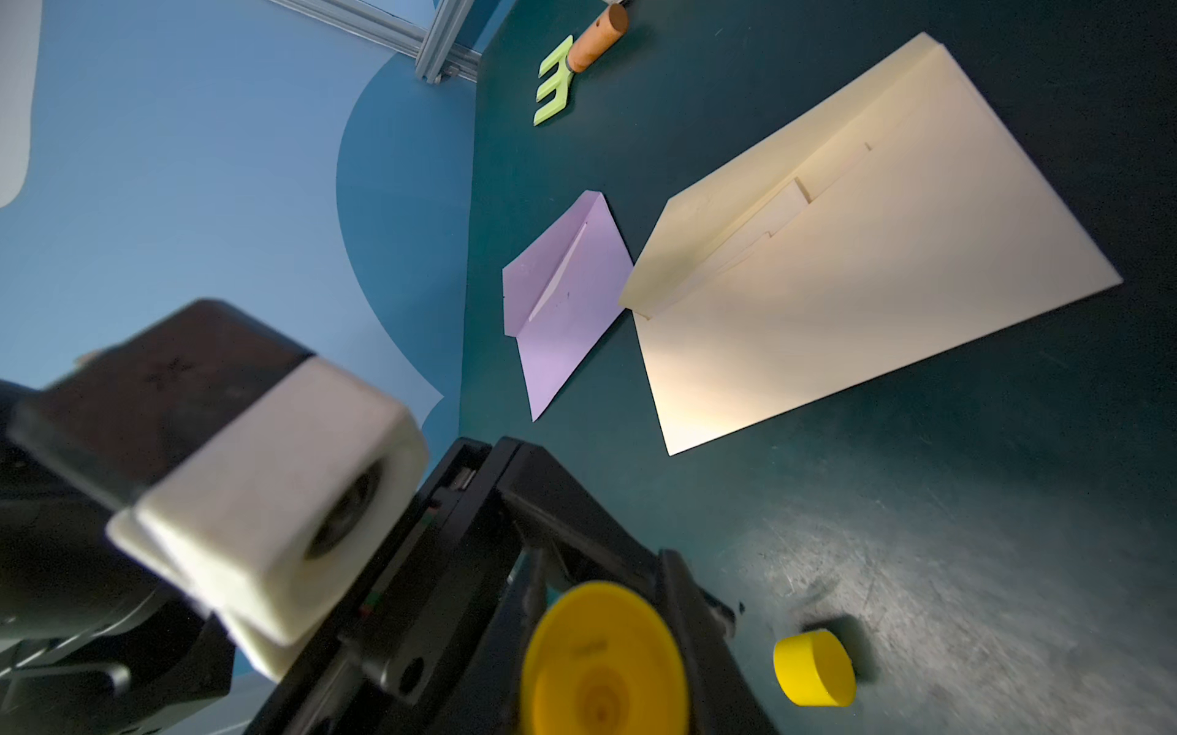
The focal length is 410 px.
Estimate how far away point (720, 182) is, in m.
0.220
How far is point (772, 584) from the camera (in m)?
0.228
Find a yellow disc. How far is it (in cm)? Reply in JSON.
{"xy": [604, 663], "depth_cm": 7.3}
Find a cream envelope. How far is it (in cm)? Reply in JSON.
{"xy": [859, 286], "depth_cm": 19.8}
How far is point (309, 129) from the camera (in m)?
0.611
